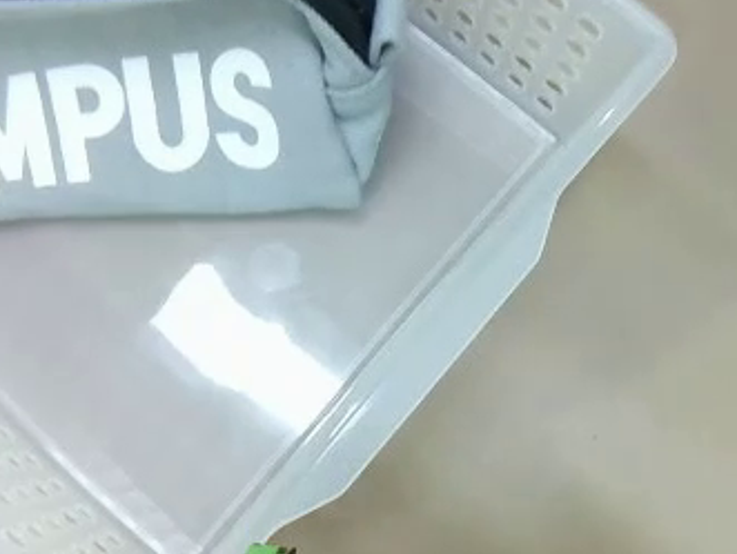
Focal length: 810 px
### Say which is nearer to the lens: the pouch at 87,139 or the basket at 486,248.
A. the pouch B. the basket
B.

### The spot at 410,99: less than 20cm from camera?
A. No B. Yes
A.

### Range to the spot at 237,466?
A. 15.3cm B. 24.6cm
B.

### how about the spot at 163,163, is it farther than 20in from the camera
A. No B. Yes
A.

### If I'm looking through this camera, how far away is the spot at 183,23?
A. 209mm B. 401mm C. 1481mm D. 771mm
A.

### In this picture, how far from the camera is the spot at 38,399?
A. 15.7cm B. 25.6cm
B.

